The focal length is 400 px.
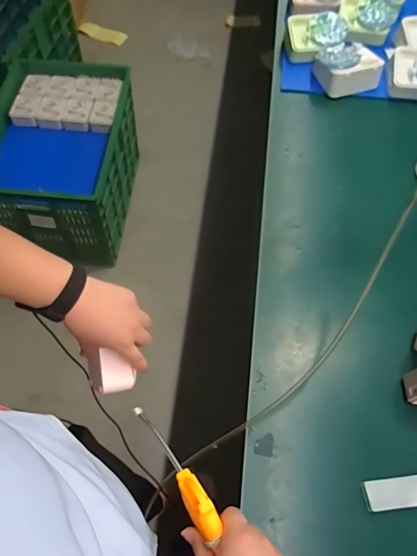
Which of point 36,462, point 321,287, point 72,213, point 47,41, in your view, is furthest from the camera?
point 47,41

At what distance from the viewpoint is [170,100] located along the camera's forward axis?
202.7cm

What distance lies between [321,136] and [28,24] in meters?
1.336

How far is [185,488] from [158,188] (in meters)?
1.614

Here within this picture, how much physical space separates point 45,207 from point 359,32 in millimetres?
990

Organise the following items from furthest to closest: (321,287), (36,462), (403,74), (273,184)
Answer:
(403,74) → (273,184) → (321,287) → (36,462)

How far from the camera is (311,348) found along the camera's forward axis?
671 millimetres

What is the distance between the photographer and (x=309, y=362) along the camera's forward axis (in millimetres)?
657

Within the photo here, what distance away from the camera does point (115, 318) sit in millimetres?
461

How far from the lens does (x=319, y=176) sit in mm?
881

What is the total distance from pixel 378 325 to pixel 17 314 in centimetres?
150.1

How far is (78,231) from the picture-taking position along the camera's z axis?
1.406 meters

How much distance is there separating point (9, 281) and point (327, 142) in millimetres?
748

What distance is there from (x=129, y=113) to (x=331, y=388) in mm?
1331

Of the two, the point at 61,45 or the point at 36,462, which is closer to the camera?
the point at 36,462

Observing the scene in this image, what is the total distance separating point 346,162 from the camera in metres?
0.895

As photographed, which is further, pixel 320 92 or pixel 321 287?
pixel 320 92

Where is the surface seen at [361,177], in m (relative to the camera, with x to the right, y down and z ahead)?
(0.307, -0.196, 0.873)

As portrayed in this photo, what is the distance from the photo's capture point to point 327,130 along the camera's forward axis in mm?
939

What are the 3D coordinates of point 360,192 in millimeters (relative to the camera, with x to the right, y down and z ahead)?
(301, -164, 854)

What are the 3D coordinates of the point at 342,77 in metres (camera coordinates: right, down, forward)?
(0.286, -0.425, 0.955)

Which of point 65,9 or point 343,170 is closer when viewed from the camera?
point 343,170

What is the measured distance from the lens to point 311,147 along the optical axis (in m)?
0.916
